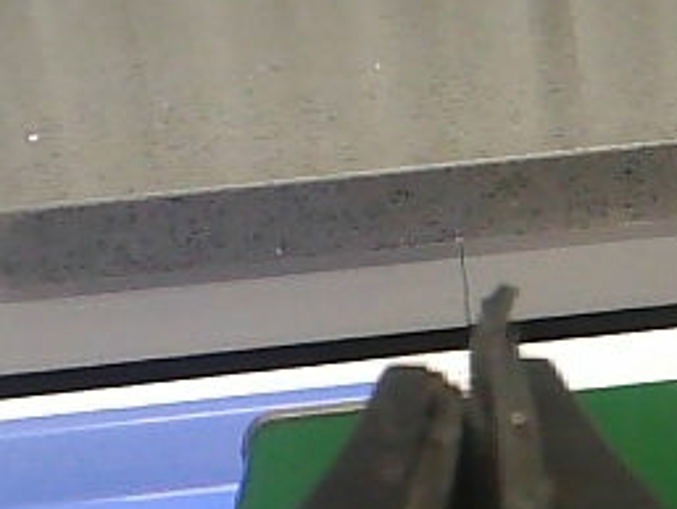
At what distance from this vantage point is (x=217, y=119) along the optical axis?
707 mm

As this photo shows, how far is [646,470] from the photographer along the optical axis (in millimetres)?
391

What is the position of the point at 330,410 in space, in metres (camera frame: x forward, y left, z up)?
(0.442, 0.002, -0.052)

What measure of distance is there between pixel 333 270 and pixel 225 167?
7.2 cm

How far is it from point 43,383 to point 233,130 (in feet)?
0.510

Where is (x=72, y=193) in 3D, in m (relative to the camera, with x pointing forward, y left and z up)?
(0.619, 0.123, 0.029)

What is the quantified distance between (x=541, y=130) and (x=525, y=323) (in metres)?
0.093

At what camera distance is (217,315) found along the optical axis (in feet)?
2.078

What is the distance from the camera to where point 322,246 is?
0.611 meters

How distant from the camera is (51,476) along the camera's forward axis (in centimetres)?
54.2

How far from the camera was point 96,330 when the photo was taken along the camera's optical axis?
2.095 ft

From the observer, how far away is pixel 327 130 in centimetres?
66.2

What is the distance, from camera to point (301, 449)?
42.3 centimetres

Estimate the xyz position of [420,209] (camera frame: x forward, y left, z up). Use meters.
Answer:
(0.601, -0.038, 0.021)

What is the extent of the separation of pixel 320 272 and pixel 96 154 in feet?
0.453

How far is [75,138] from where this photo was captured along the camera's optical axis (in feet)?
2.302

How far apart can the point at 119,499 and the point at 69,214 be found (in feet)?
0.453
